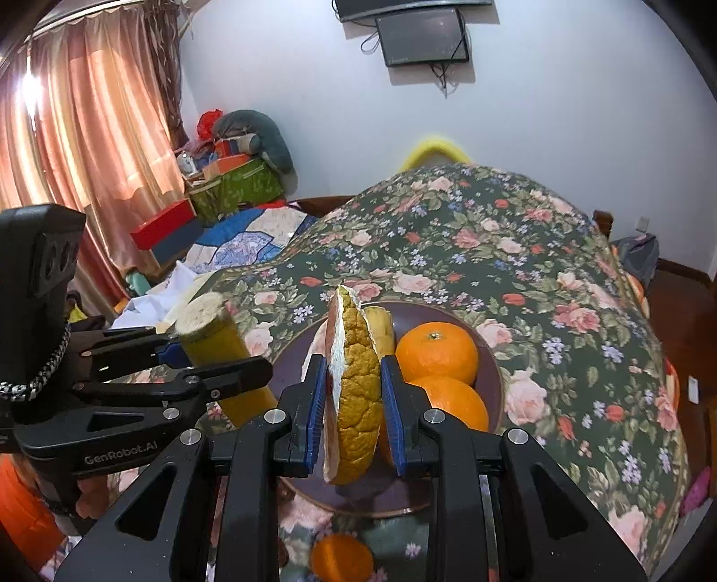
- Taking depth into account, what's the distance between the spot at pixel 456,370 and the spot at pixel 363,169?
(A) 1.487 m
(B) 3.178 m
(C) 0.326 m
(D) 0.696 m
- A
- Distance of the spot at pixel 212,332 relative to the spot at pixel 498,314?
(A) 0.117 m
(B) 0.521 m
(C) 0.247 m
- C
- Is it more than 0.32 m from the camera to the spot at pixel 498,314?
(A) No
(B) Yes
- A
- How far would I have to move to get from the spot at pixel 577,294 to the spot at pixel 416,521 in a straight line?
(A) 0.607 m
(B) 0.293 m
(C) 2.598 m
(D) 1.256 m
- B
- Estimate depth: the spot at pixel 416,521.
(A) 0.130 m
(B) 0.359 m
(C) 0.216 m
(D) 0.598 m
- A
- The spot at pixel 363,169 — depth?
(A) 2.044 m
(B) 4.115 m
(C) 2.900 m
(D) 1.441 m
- D
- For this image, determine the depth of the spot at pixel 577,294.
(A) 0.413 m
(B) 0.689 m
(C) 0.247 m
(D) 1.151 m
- C
